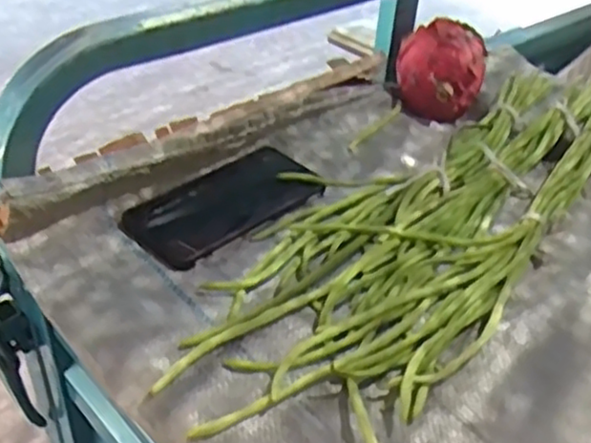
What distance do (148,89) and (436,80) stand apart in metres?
1.944

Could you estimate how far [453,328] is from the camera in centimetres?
49.1

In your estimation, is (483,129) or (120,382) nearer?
(120,382)

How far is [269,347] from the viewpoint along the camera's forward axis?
0.479 m

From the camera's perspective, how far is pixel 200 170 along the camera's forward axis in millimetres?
628

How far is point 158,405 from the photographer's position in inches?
17.07

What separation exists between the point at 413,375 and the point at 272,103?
326 millimetres

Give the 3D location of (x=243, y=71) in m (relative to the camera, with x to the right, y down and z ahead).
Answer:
(-0.206, -0.600, 2.819)

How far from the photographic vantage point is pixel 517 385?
46.8 centimetres

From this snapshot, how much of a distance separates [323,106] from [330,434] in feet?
1.273

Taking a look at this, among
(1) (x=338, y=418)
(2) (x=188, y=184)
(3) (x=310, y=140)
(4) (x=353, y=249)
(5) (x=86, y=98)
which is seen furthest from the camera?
(5) (x=86, y=98)

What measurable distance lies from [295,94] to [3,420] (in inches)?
40.96

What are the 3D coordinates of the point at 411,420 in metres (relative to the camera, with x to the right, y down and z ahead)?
(0.073, 0.124, 0.438)

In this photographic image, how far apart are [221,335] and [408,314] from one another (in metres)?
0.135

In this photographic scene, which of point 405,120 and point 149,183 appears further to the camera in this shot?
point 405,120

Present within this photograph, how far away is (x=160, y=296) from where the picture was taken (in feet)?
1.673

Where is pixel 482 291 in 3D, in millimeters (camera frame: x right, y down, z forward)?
(138, 52, 518)

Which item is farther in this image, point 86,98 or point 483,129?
point 86,98

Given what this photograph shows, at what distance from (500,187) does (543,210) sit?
0.176 feet

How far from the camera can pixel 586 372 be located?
48.1cm

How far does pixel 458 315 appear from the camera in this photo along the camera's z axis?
0.500m

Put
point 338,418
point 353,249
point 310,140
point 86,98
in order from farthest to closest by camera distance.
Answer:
point 86,98, point 310,140, point 353,249, point 338,418

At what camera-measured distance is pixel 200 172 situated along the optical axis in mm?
628
